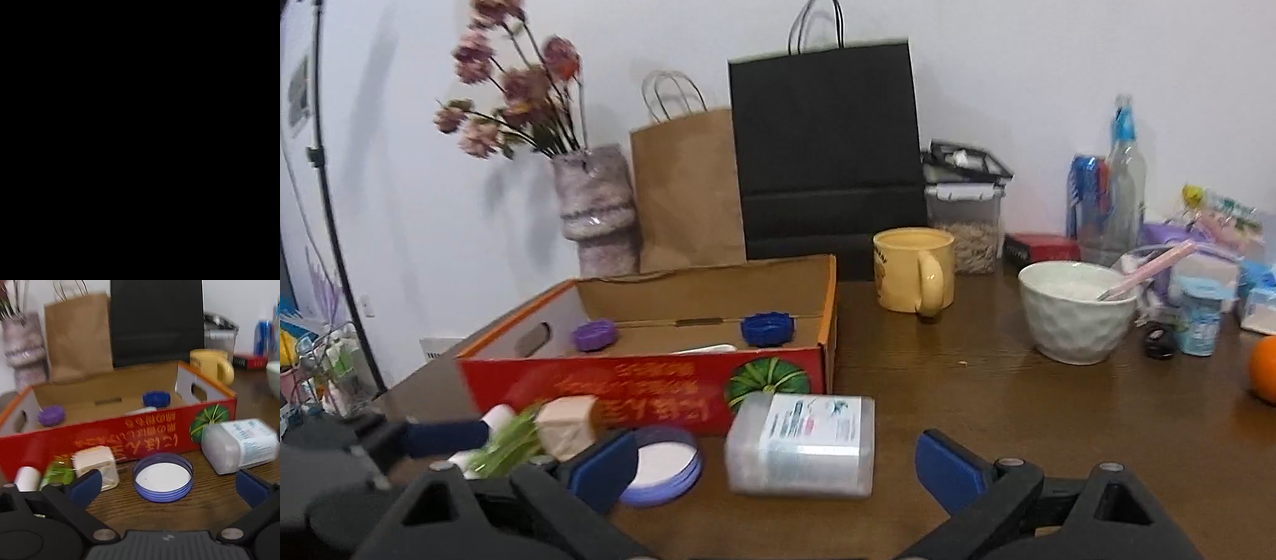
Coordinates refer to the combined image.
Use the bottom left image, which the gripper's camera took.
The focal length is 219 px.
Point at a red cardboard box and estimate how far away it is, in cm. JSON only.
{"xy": [112, 439], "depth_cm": 24.0}
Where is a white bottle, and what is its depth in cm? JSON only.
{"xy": [27, 478], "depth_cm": 20.0}
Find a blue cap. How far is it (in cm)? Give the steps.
Position in the image: (156, 398)
Edge pixels: (142, 399), (170, 399)
Size in the image = 170 - 142 = 28 px
Physical size ~ 5.3 cm
Distance from the camera = focal length * physical size / size in the image = 219 * 5.3 / 28 = 41.5 cm
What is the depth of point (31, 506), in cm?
7.9
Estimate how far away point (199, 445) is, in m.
0.283
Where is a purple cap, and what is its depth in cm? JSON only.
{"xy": [51, 415], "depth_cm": 35.8}
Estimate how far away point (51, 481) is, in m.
0.195
